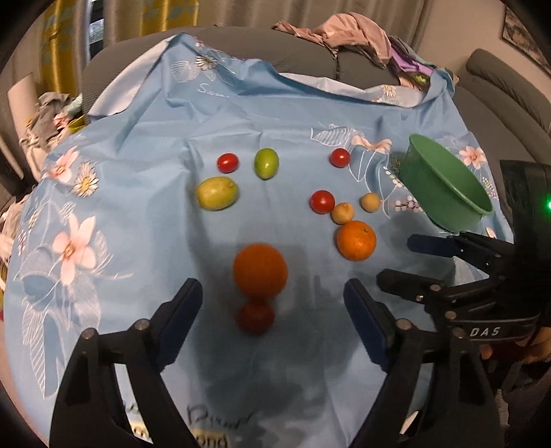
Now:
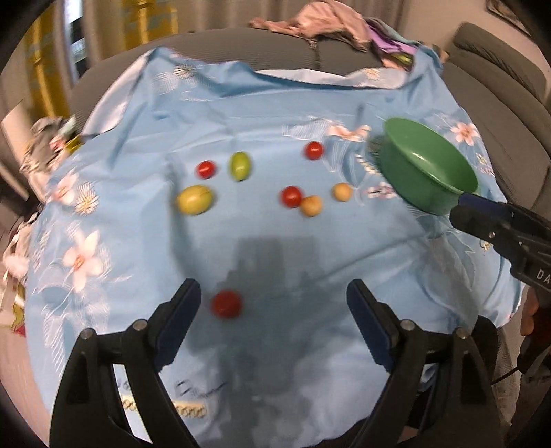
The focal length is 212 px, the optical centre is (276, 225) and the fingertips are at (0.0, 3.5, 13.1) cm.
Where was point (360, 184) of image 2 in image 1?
[387, 196]
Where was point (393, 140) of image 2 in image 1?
[421, 155]
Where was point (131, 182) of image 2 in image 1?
[140, 166]
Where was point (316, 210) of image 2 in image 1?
[348, 217]
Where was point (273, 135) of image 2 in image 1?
[299, 137]
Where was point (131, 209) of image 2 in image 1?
[139, 196]
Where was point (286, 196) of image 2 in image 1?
[316, 200]
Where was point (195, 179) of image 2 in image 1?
[216, 171]
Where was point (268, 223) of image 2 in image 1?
[297, 226]
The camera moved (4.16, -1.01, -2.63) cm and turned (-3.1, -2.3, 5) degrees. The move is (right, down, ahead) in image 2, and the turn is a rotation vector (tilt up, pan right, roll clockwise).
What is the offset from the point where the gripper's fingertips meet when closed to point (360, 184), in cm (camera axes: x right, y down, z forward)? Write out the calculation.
Same point in image 1: (387, 196)
Lens distortion: too large to triangulate
Estimated depth ≈ 28.6 cm
Right of the camera ≈ 12.2 cm
Down from the camera ≈ -5.9 cm
From the fingertips = (right, down, depth) - fingertips = (12.2, -5.9, 28.6) - (0.0, 3.5, 13.1) = (12.2, -9.4, 15.5) cm
Would closing now pinch that exact spot? no
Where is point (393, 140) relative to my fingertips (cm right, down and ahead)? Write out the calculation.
Same point in image 1: (421, 155)
Lens distortion: too large to triangulate
Estimated depth ≈ 25.3 cm
Right of the camera ≈ 16.8 cm
Down from the camera ≈ -12.2 cm
From the fingertips = (right, down, depth) - fingertips = (16.8, -12.2, 25.3) - (0.0, 3.5, 13.1) = (16.8, -15.7, 12.2) cm
Would closing now pinch that exact spot? no
